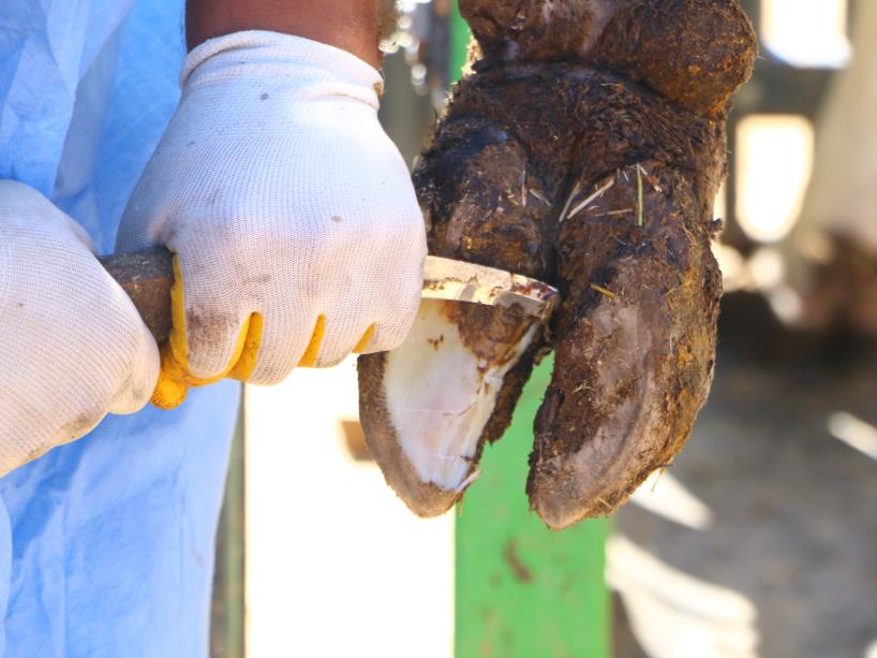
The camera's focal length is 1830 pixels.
the white knit glove at 277,215 real width	4.6 inches
the white glove cuff at 282,62 tip-to-tip length	3.1 inches
depth to the white glove cuff at 282,62	29.6 inches
